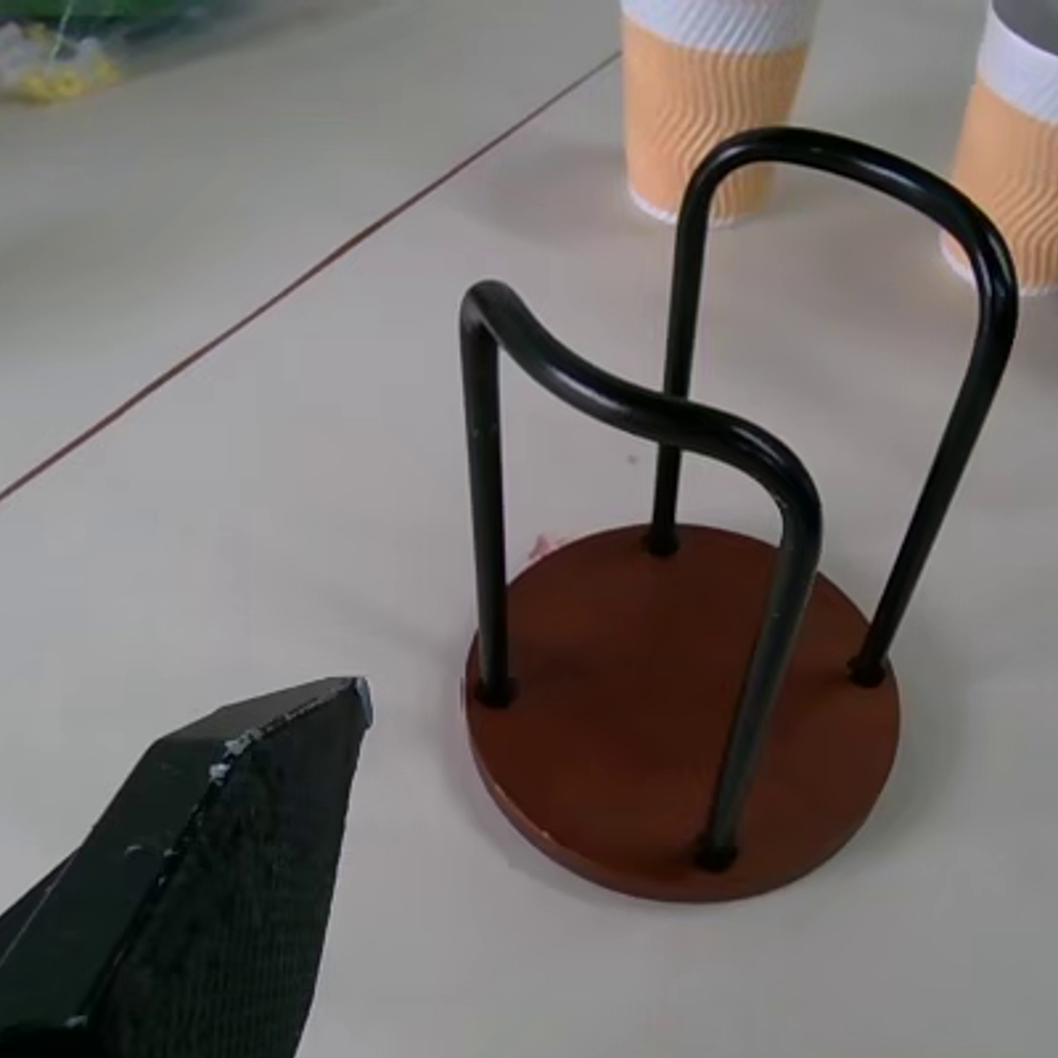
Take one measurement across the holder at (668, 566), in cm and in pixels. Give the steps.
Physical size ≈ 14.3 cm
Opposite edges: (581, 874), (792, 129)
Apparent size = √((792 − 581)² + (874 − 129)²) = 774 px
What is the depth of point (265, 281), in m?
0.33
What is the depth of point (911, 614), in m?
0.26
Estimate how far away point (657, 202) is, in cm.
36.6
